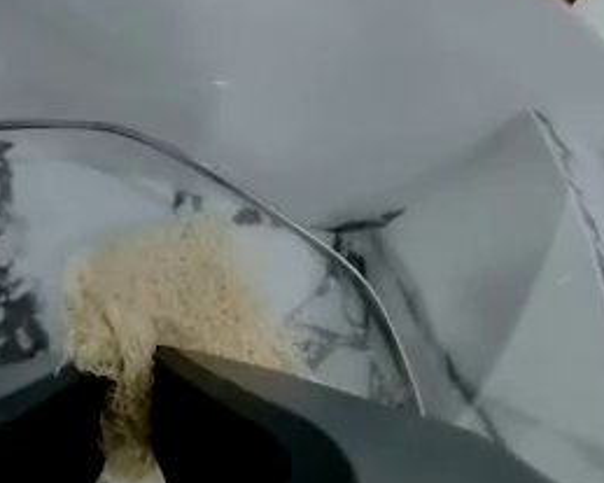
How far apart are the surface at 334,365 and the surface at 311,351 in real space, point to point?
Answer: About 1.6 centimetres.
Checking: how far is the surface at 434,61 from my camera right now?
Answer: About 12.8 centimetres.
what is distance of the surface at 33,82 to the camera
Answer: About 11.6 centimetres.
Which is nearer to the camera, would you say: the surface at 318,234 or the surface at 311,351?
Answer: The surface at 311,351.
